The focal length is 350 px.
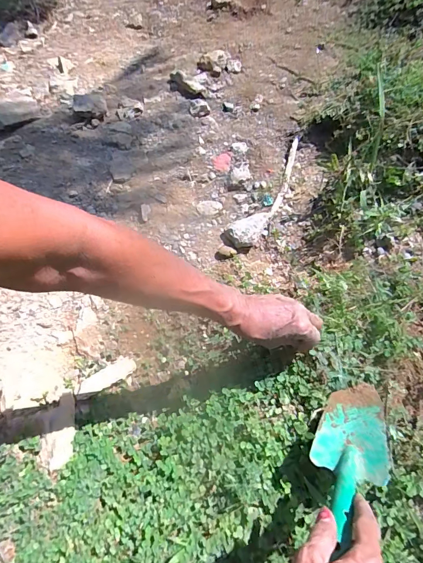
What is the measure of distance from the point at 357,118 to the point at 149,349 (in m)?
0.68

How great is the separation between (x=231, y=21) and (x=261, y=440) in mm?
1364

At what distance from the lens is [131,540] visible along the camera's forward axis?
38.6 centimetres

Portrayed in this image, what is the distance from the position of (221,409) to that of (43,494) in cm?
23.6

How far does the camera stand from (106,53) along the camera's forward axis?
114.3cm

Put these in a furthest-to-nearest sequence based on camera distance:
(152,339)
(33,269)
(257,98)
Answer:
1. (257,98)
2. (152,339)
3. (33,269)

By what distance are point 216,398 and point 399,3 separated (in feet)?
4.17

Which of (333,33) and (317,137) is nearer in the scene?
(317,137)

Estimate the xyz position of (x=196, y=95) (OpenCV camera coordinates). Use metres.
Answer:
(-0.044, -0.550, 1.020)

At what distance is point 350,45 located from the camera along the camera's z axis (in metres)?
1.07

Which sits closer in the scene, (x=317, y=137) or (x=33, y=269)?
(x=33, y=269)

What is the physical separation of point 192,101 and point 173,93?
75 millimetres

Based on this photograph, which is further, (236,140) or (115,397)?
(236,140)

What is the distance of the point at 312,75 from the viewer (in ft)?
3.39

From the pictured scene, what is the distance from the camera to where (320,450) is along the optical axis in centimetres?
37.1

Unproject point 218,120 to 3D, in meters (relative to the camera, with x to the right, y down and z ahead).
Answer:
(0.021, -0.455, 0.980)

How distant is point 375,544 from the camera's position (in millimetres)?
252

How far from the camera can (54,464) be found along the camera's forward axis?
0.44 metres

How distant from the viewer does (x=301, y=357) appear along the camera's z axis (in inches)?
18.07

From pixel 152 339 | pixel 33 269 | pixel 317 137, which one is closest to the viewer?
pixel 33 269

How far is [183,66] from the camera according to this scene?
3.663ft

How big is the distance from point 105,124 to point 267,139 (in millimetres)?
451

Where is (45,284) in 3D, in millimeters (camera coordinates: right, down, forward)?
(-115, 2, 240)
